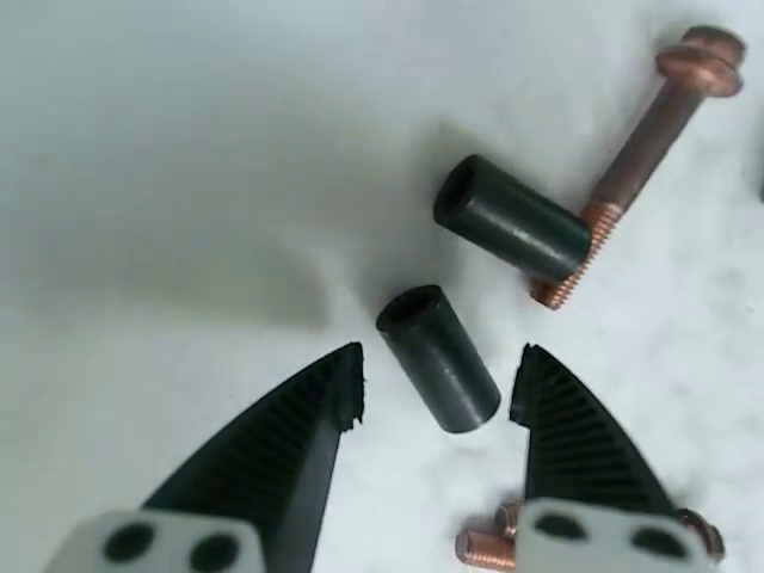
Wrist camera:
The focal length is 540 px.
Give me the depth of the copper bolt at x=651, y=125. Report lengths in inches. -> approx. 5.9 in
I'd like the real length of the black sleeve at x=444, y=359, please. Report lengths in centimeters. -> approx. 4.2 cm
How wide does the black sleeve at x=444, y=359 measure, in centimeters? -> approx. 1.9 cm
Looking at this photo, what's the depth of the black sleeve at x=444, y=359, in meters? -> approx. 0.138 m
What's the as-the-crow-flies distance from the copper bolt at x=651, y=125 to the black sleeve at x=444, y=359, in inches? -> approx. 3.4 in
